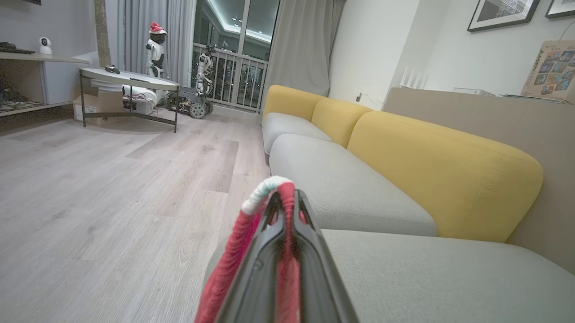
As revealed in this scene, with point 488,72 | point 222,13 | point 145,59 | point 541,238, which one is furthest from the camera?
point 222,13

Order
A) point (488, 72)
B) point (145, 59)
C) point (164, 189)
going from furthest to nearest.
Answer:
point (145, 59) > point (488, 72) > point (164, 189)

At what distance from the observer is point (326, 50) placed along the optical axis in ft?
11.872

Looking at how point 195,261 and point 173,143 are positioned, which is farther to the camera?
point 173,143

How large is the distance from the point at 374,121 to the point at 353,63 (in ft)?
5.440

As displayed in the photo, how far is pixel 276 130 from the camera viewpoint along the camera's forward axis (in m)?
1.938

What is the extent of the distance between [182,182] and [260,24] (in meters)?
3.473

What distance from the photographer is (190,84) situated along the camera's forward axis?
3629mm

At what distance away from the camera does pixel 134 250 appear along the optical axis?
33.40 inches

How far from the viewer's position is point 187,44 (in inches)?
134.14

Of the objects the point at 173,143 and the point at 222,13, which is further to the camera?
the point at 222,13

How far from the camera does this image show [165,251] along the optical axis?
2.865 ft

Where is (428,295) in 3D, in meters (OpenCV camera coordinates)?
(0.280, 0.265, 0.442)

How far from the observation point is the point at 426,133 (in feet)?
3.611

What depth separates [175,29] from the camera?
10.928 feet

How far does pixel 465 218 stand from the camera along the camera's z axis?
0.819 metres

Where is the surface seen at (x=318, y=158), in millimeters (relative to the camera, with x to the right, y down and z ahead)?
(172, -21, 1228)

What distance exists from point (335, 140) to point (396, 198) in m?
1.210

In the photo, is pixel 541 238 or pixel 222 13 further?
pixel 222 13

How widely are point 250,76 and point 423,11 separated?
2747 mm

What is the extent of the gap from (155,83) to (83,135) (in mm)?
712

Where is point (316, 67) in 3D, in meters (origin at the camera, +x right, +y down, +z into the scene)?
(0.473, -1.536, 3.638)

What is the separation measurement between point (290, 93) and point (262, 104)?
3.754 feet
